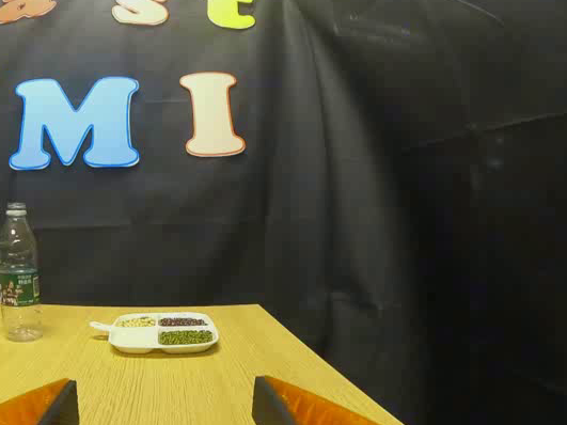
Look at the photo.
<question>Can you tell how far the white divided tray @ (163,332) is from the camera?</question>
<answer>about 43.3 cm</answer>
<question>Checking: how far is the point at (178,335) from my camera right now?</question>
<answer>about 43.3 cm</answer>
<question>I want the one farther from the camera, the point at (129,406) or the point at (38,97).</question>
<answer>the point at (38,97)</answer>
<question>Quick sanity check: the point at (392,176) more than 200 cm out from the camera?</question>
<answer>no</answer>
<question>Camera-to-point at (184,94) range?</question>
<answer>about 84.2 cm</answer>
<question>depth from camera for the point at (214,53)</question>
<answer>about 89.2 cm</answer>
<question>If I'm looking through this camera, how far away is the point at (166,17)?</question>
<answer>about 85.1 cm</answer>
